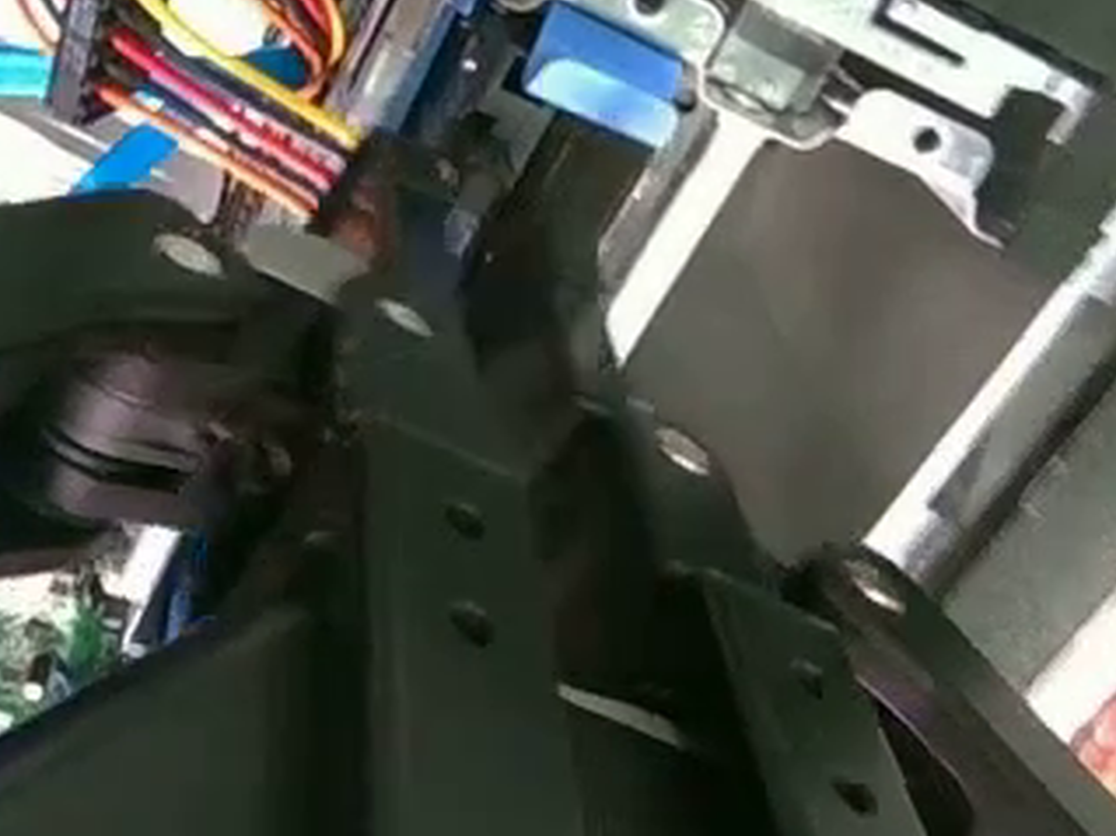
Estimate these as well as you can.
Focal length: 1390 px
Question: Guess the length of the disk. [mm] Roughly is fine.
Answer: 17 mm

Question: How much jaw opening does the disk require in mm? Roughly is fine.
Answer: 10 mm

